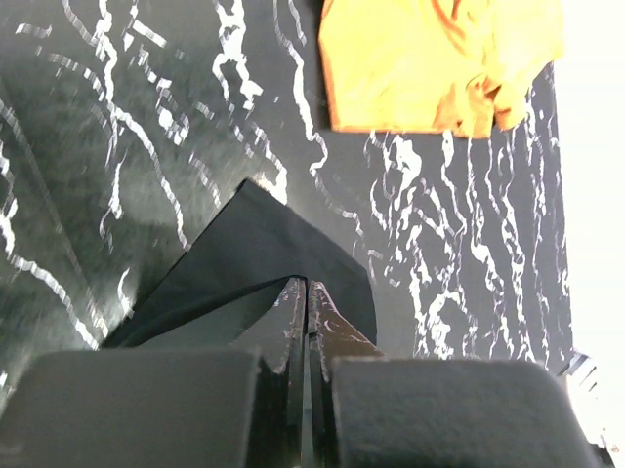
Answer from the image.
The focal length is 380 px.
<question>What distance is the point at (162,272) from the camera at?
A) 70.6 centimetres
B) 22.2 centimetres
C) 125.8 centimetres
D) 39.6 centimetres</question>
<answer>B</answer>
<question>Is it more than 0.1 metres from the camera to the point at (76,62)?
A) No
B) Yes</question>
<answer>B</answer>
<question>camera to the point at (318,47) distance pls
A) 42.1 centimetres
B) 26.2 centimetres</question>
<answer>B</answer>
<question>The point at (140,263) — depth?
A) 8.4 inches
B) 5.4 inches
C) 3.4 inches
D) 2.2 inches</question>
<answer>A</answer>
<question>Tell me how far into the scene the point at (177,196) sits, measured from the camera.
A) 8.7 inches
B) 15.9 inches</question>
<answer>A</answer>
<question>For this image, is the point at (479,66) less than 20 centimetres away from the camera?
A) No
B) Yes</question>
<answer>A</answer>
